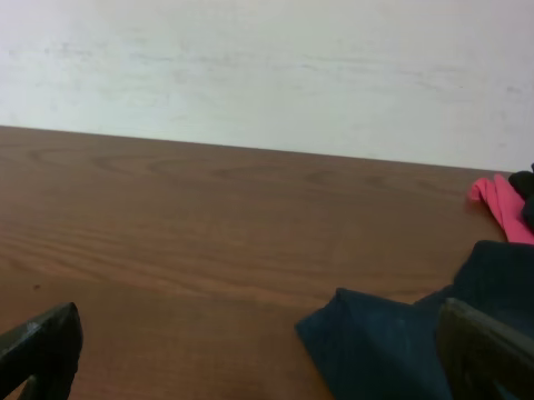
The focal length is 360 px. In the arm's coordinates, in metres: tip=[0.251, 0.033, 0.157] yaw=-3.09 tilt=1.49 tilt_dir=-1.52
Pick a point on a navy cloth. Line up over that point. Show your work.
Navy cloth: at (397, 339)
Spot straight below the gripper: below the picture
Offset right in the picture ≈ 0.106 m
Offset up in the picture ≈ 0.117 m
Picture right, in the arm's axes = (cos(yaw), sin(yaw)) = (cos(-3.09), sin(-3.09)) = (-0.999, -0.052)
Picture up, in the arm's axes = (-sin(yaw), cos(yaw)) = (0.052, -0.999)
Move = offset right × picture right + offset up × picture up = 0.106 × (-0.999, -0.052) + 0.117 × (0.052, -0.999) = (-0.100, -0.122) m
Target = tip + move = (0.251, 0.033) + (-0.100, -0.122) = (0.151, -0.089) m
Distance to move = √((-0.100)² + (-0.122)²) = 0.158 m
Lined up already (within 0.02 m)? 0.158 ≥ 0.02, so no
